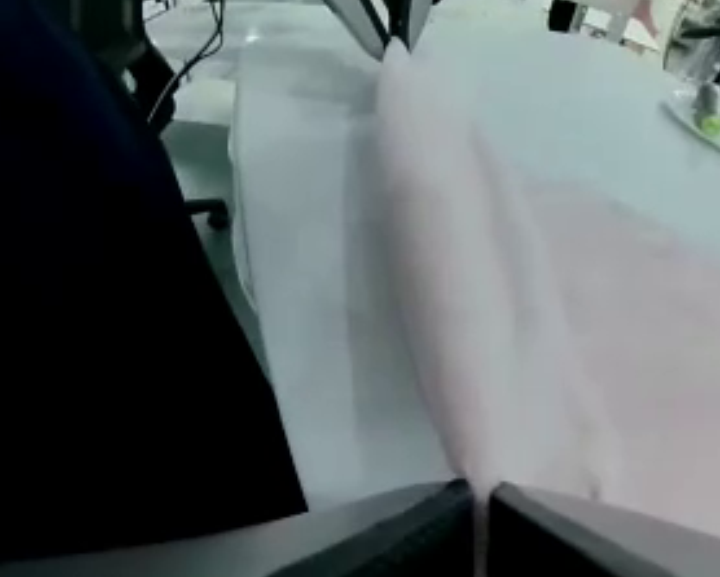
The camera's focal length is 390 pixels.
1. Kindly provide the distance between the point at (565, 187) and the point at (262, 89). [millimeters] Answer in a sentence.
The point at (565, 187) and the point at (262, 89) sit about 268 millimeters from each other.
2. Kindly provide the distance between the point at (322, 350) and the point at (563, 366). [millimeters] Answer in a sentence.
The point at (322, 350) and the point at (563, 366) sit about 113 millimeters from each other.
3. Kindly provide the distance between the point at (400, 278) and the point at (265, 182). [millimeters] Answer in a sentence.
The point at (400, 278) and the point at (265, 182) sit about 114 millimeters from each other.
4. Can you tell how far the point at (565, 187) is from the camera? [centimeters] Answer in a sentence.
The z-distance from the camera to the point at (565, 187) is 25.0 centimeters.
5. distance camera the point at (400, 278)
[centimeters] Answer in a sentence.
The z-distance from the camera to the point at (400, 278) is 19.9 centimeters.
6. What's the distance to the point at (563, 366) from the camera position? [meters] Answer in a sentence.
The z-distance from the camera to the point at (563, 366) is 0.165 meters.
